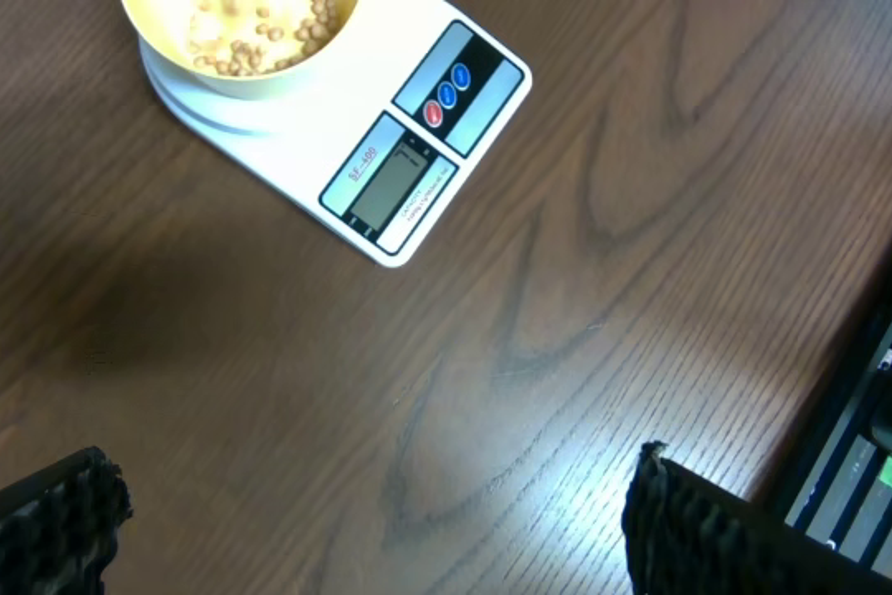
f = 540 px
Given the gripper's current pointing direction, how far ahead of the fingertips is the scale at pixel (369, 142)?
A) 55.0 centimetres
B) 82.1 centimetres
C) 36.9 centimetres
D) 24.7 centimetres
D)
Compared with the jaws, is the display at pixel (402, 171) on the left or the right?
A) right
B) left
A)
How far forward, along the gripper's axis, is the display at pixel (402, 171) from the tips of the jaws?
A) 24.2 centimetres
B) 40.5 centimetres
A)
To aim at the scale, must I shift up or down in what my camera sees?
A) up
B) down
A)
